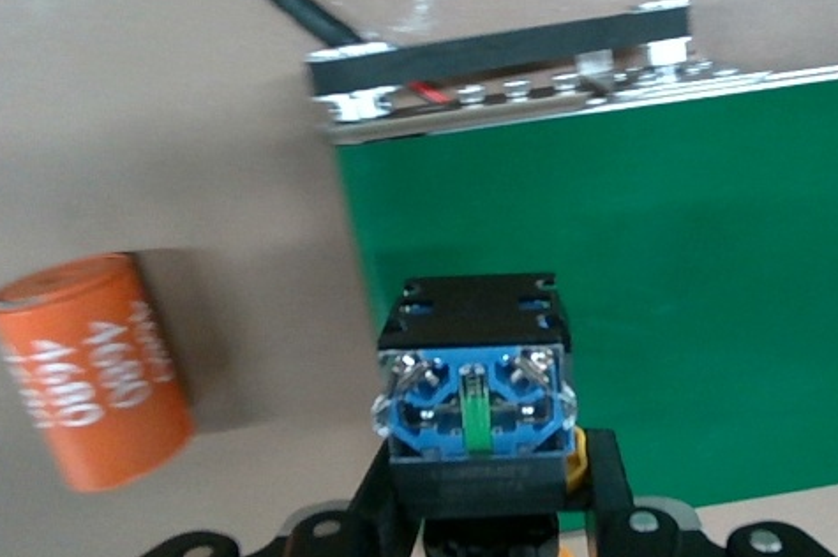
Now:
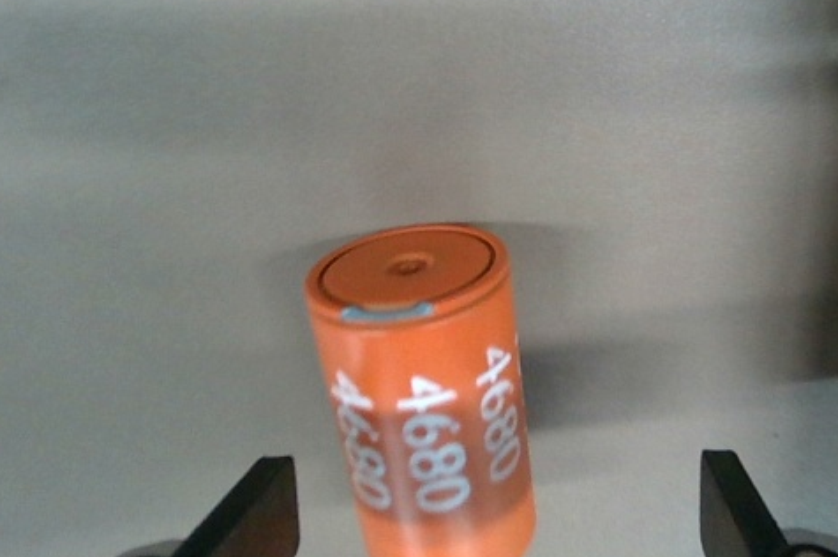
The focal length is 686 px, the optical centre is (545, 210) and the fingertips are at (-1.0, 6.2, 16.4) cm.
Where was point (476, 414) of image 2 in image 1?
[89, 363]
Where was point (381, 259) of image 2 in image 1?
[46, 276]
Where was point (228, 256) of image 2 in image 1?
out of view
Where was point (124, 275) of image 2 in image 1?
out of view
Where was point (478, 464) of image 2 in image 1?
[103, 395]
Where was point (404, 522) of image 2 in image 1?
[57, 434]
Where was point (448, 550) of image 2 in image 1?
[94, 452]
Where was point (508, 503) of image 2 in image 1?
[139, 423]
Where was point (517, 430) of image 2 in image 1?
[144, 375]
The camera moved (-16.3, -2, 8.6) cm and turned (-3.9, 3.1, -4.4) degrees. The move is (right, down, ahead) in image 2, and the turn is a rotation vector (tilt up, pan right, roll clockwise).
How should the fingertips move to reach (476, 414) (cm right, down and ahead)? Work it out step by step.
Same point in image 1: (89, 363)
Lens distortion: small
With the camera's turn undone = (89, 363) rotated by (3.9, -3.1, 4.4) degrees = (30, 282)
Parallax in x = 30 - 476 = -446 px
Pixels from centre = 30 - 545 = -515 px
Depth = (focal length · move right - pixels from centre · move ahead) / parallax = (686 · (-16.3) - (-515) · 8.6) / (-446) = (-11181.8 - (-4429)) / (-446) = -6752.8 / (-446) = 15.1 cm
Right of the camera = (x - centre x) · depth / focal length = (476 - 545) · 15.1 / 686 = -1.5 cm
Down from the camera = (y - centre y) · depth / focal length = (414 - 210) · 15.1 / 686 = 4.5 cm
Offset = (right, down, depth) - fingertips = (-1.5, 4.5, 15.1) - (-1.0, 6.2, 16.4) = (-0.5, -1.7, -1.3) cm
Between the fingers? maybe
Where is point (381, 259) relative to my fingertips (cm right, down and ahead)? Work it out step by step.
Same point in image 1: (46, 276)
Lens distortion: small
With the camera's turn undone = (46, 276) rotated by (3.9, -3.1, 4.4) degrees = (-14, 190)
Parallax in x = -14 - 381 = -395 px
Pixels from centre = -14 - 545 = -559 px
Depth = (focal length · move right - pixels from centre · move ahead) / parallax = (686 · (-16.3) - (-559) · 8.6) / (-395) = (-11181.8 - (-4807.4)) / (-395) = -6374.4 / (-395) = 16.1 cm
Right of the camera = (x - centre x) · depth / focal length = (381 - 545) · 16.1 / 686 = -3.8 cm
Down from the camera = (y - centre y) · depth / focal length = (259 - 210) · 16.1 / 686 = 1.2 cm
Offset = (right, down, depth) - fingertips = (-3.8, 1.2, 16.1) - (-1.0, 6.2, 16.4) = (-2.8, -5.0, -0.3) cm
Between the fingers? no
